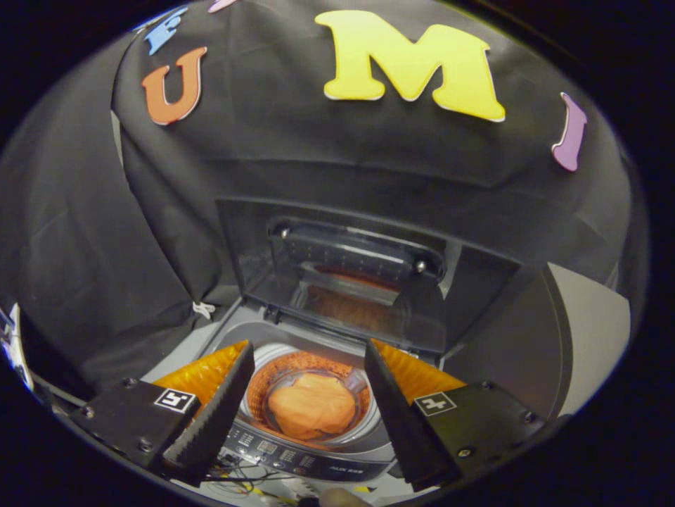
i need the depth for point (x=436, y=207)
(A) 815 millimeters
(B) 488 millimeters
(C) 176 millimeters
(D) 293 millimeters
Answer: B
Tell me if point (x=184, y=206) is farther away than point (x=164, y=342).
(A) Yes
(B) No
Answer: B
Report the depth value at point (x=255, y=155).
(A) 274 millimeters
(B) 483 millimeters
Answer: B
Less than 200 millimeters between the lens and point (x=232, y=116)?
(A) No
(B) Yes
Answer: A
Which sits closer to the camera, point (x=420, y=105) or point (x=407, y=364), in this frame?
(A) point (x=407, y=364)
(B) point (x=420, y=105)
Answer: A
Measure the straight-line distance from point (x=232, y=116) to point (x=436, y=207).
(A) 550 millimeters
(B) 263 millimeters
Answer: A
